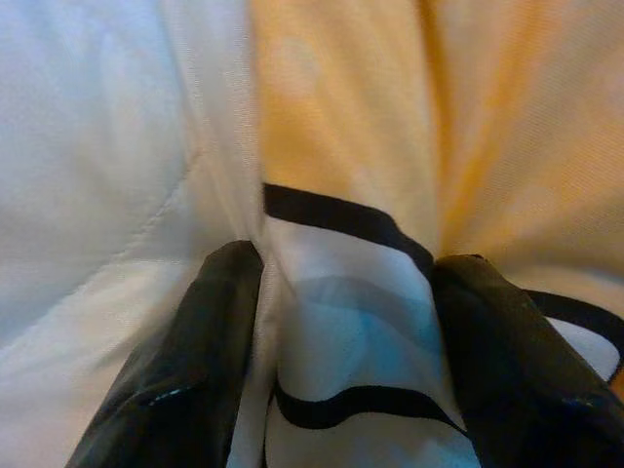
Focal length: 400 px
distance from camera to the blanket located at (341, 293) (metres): 0.082
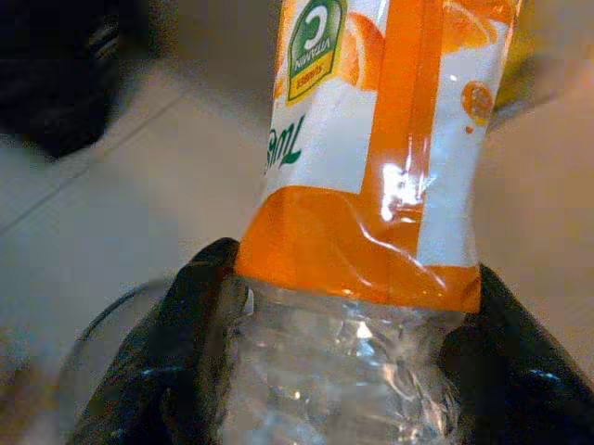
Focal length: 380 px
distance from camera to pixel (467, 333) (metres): 0.070
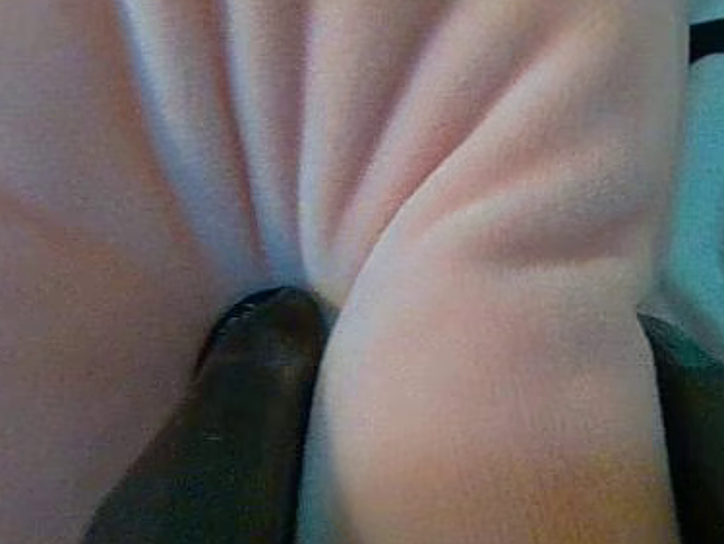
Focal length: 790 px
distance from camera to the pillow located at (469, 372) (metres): 0.072
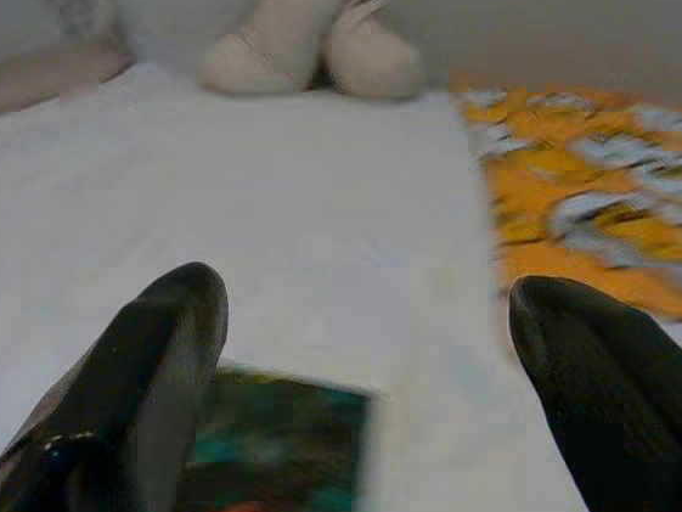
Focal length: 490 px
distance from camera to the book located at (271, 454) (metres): 0.275
